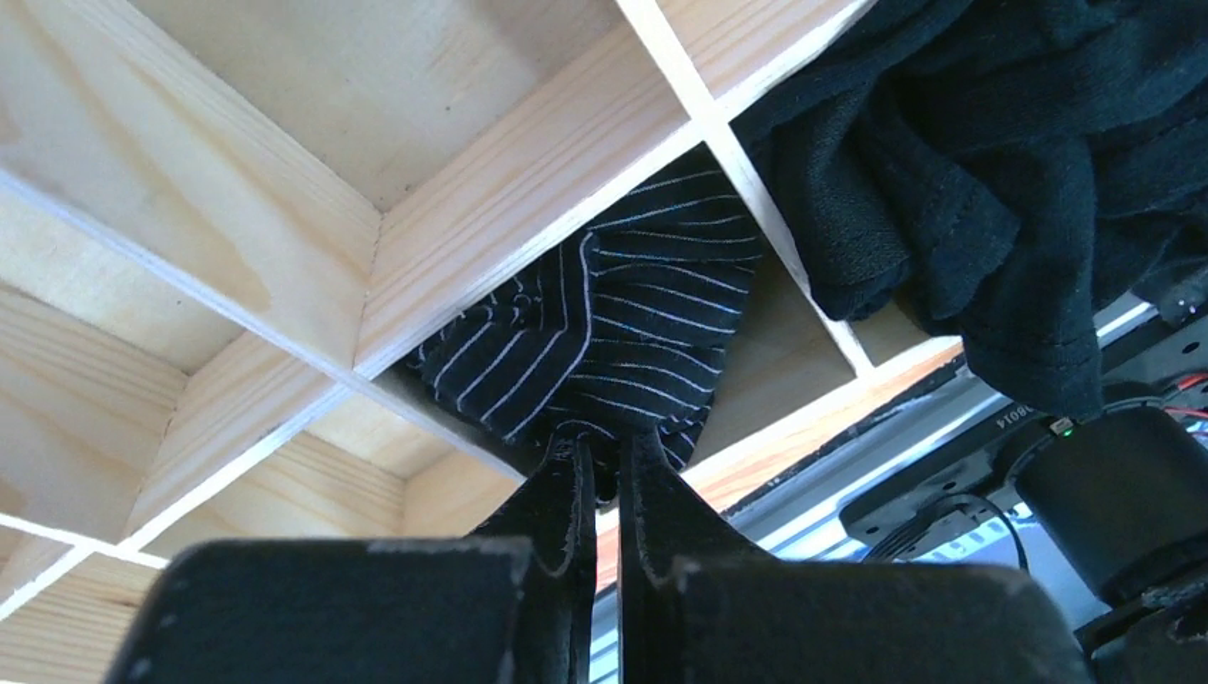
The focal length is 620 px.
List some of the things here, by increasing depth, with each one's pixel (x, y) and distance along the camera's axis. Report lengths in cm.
- black cloth: [1017, 167], 8.8 cm
- wooden compartment shelf: [224, 223], 10.0 cm

